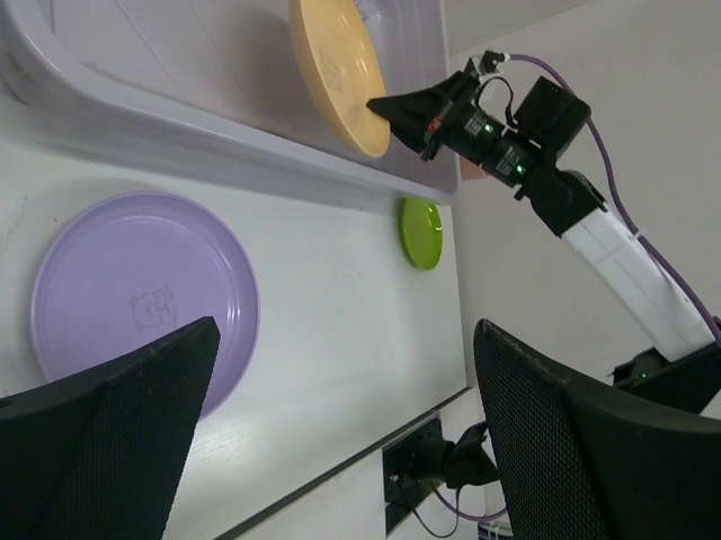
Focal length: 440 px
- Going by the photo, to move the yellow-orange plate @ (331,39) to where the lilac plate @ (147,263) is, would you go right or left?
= left
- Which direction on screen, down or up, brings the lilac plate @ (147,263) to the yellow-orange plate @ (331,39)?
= up
